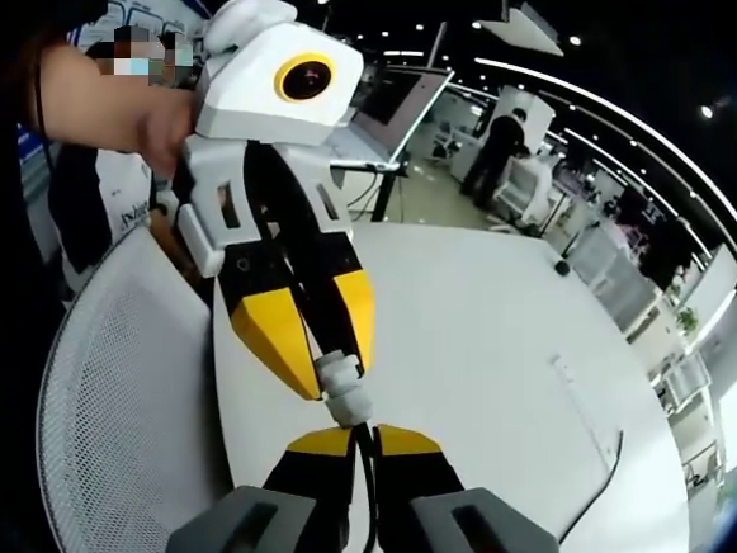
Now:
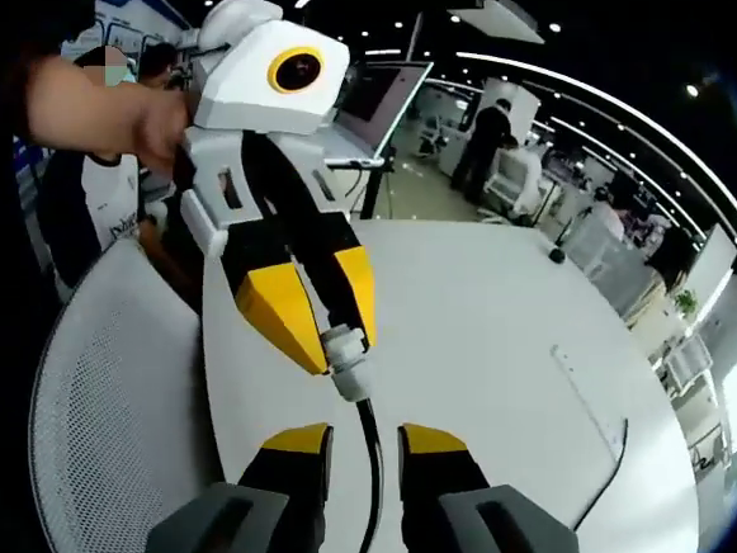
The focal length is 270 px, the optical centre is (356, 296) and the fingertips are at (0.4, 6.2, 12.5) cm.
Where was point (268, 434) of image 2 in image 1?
[291, 438]
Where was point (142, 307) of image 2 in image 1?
[155, 298]
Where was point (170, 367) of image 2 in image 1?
[181, 360]
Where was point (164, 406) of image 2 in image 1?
[174, 399]
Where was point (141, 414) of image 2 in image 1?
[152, 406]
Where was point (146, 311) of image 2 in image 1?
[159, 302]
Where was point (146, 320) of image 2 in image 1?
[158, 311]
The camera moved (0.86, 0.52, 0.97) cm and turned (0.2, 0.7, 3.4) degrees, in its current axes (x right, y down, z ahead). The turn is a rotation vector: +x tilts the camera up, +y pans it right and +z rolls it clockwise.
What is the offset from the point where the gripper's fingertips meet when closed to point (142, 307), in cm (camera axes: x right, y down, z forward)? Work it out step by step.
Same point in image 1: (155, 298)
Lens distortion: too large to triangulate
Depth ≈ 22.8 cm
Right of the camera ≈ -23.5 cm
Down from the camera ≈ 1.3 cm
From the fingertips = (right, down, depth) - fingertips = (-23.5, 1.3, 22.8) - (0.4, 6.2, 12.5) = (-23.9, -4.9, 10.3) cm
Between the fingers? no
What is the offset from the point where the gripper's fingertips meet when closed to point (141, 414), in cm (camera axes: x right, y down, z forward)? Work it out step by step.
Same point in image 1: (152, 406)
Lens distortion: too large to triangulate
Depth ≈ 17.9 cm
Right of the camera ≈ -20.8 cm
Down from the camera ≈ 11.4 cm
From the fingertips = (right, down, depth) - fingertips = (-20.8, 11.4, 17.9) - (0.4, 6.2, 12.5) = (-21.2, 5.2, 5.4) cm
Between the fingers? no
